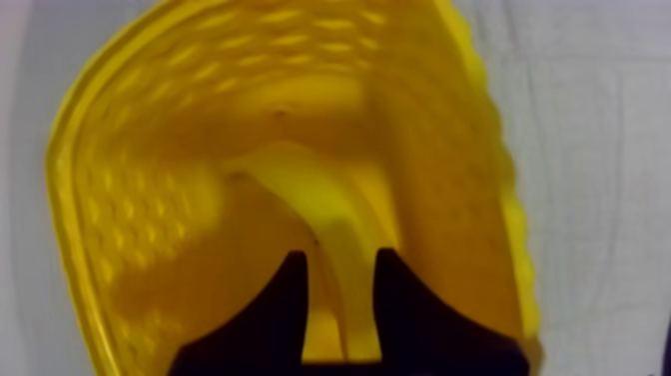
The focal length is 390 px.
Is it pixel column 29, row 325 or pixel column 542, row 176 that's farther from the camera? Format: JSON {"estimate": "pixel column 29, row 325"}
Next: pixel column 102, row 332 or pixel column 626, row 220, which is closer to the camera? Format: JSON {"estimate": "pixel column 102, row 332"}
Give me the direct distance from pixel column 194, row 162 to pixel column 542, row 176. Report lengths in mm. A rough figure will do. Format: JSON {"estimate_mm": 219}
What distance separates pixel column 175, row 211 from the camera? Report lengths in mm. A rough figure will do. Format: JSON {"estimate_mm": 214}
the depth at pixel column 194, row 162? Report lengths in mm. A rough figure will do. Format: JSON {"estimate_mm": 223}
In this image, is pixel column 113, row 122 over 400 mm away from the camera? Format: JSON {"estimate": false}
